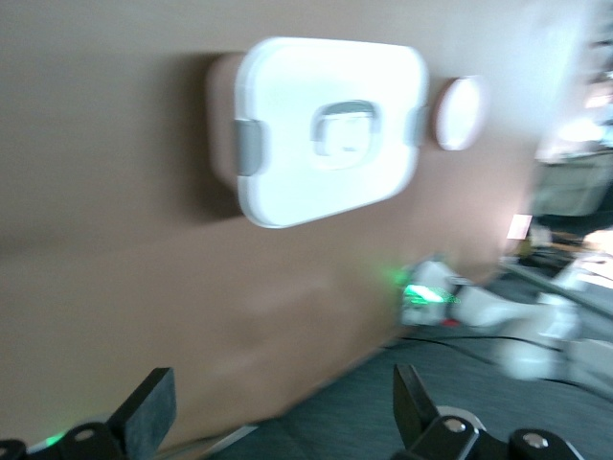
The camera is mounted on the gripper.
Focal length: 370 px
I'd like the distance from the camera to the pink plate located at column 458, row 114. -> 96.4cm.
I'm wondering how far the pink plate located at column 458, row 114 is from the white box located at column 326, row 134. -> 60.9cm.
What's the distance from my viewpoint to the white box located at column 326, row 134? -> 51.0cm.
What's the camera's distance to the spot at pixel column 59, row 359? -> 54.6cm.
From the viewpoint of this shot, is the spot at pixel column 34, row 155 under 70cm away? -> Yes.
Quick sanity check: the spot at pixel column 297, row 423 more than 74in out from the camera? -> No.
